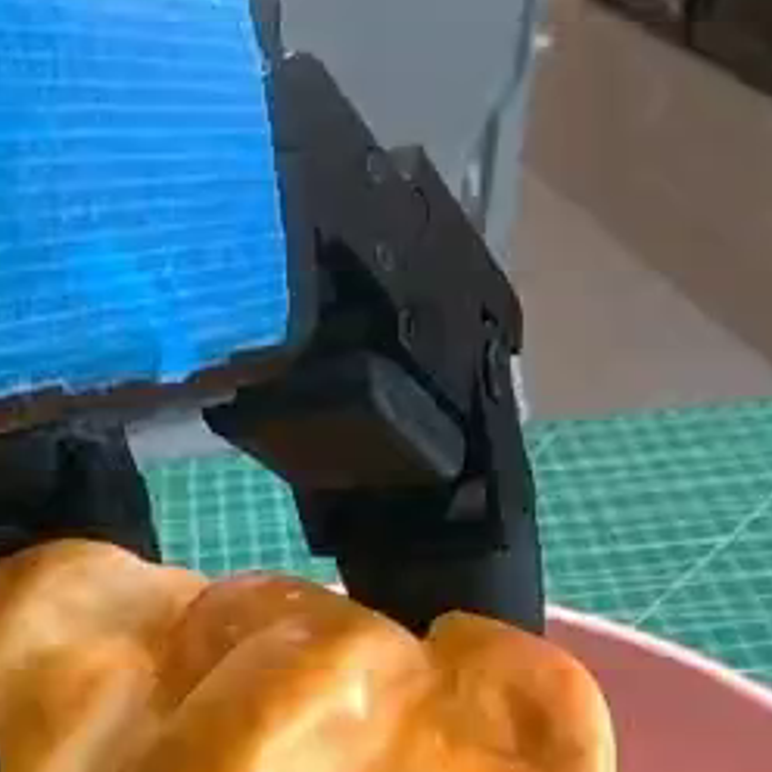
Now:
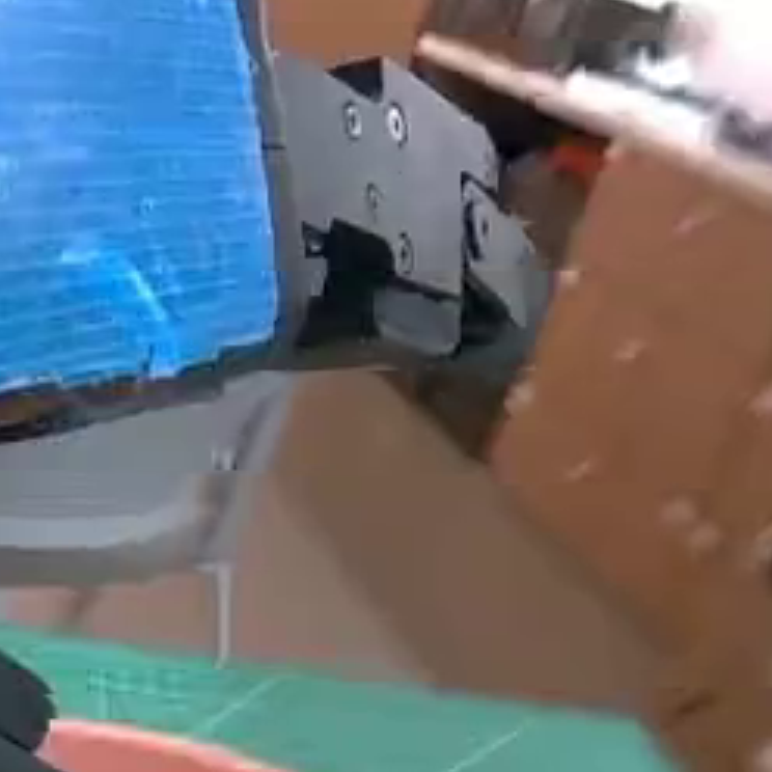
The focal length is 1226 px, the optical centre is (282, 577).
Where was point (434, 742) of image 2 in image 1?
[746, 463]
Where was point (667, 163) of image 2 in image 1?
out of view
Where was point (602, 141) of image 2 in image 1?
out of view
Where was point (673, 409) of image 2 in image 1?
out of view
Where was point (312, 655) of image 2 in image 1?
[617, 354]
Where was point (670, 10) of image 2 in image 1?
out of view
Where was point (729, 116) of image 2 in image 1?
out of view
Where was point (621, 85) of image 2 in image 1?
out of view
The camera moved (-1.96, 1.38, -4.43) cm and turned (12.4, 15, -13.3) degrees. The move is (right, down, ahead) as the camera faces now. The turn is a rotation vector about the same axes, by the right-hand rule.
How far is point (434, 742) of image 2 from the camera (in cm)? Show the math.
Same point in image 1: (746, 463)
Lens distortion: small
Without the rotation = (746, 463) rotated by (-12.4, -15, 13.3) degrees = (392, 796)
Shift in y = 796 - 742 = 54 px
Pixels from centre = 796 - 577 = 219 px
Depth = (focal length × move down - pixels from centre × move ahead) / shift = (1226 × 1.38 - 219 × (-4.43)) / 54 = (1691.88 - (-970.17)) / 54 = 2662.05 / 54 = 49.3 cm
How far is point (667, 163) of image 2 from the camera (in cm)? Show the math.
Same point in image 1: out of view, so can't triangulate
Depth ≈ 233.0 cm
